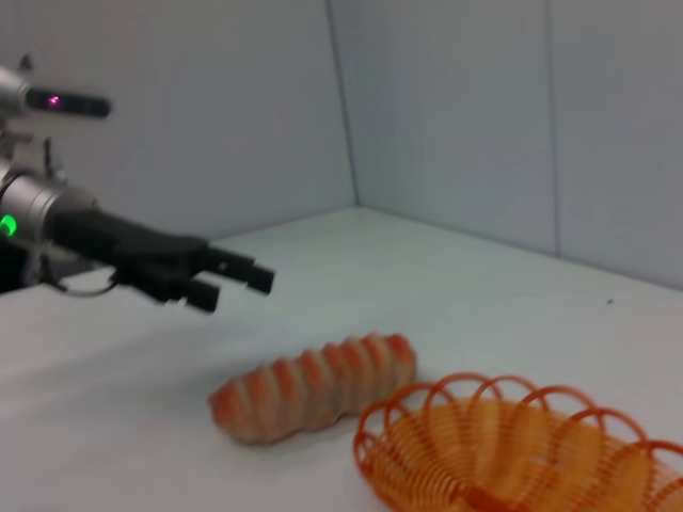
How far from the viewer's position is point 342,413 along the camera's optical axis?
42.8 cm

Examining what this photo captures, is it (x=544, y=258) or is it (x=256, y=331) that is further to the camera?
(x=544, y=258)

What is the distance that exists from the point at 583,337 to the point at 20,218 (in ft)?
1.396

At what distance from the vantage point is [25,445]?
45.8 cm

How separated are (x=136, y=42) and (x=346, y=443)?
665mm

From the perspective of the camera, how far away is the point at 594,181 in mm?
624

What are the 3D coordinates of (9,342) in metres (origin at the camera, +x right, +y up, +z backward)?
(-0.343, -0.086, -0.659)

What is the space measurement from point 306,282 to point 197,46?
0.397 meters

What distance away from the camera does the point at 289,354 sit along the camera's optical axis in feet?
1.786

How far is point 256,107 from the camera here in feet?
3.108

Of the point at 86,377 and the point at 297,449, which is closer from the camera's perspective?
the point at 297,449

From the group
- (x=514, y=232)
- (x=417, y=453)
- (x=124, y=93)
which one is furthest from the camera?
(x=124, y=93)

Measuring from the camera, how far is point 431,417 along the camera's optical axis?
1.201 ft

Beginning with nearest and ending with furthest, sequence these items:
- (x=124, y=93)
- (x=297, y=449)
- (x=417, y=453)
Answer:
(x=417, y=453), (x=297, y=449), (x=124, y=93)

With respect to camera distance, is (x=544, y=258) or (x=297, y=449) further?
(x=544, y=258)

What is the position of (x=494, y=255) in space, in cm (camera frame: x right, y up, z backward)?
(16.4, 0.2, -72.5)

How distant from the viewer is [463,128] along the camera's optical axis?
0.771 m

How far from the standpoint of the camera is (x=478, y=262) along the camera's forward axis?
708 millimetres

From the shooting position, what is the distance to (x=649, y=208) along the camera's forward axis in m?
0.581

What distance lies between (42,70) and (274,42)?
12.31 inches

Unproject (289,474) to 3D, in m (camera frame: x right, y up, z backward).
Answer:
(-0.035, -0.129, -0.386)

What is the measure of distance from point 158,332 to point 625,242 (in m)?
0.455

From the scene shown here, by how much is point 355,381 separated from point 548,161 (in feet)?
1.189
